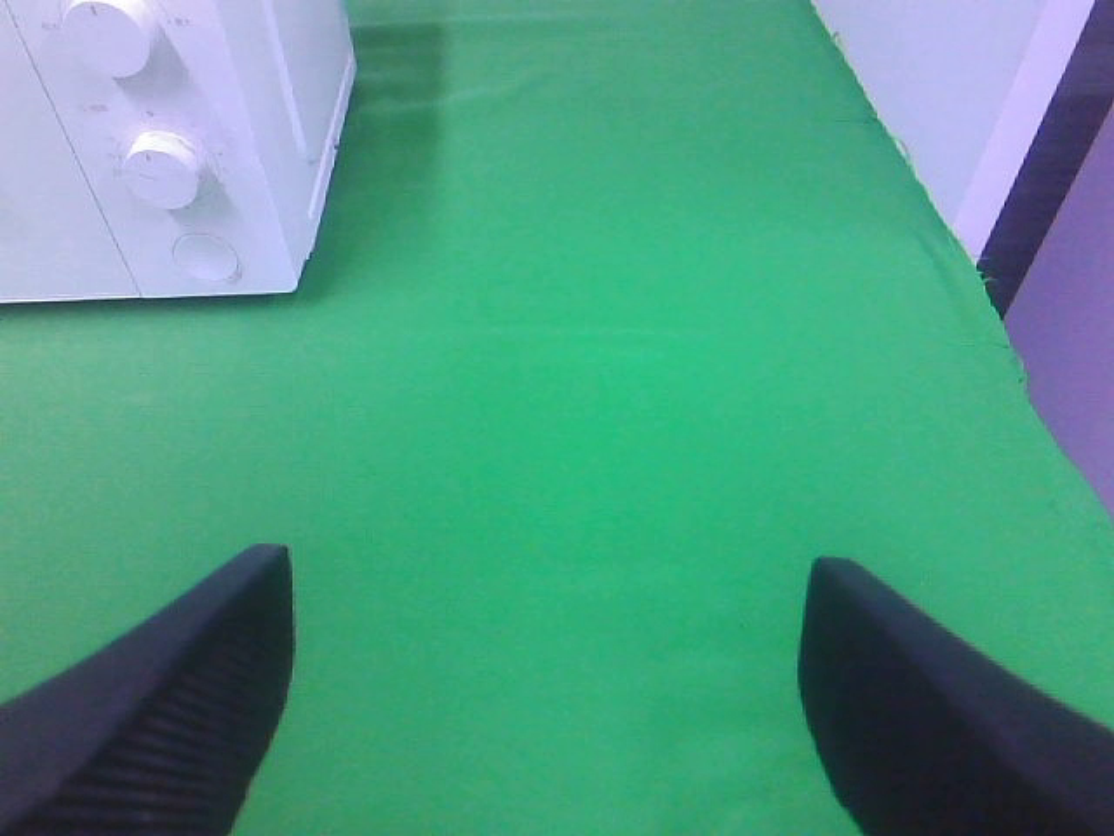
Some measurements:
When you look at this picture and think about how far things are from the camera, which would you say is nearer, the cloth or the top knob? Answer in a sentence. When the cloth and the top knob are compared by distance to the camera, the closer is the top knob.
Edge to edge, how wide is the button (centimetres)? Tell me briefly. The button is roughly 3.5 cm across.
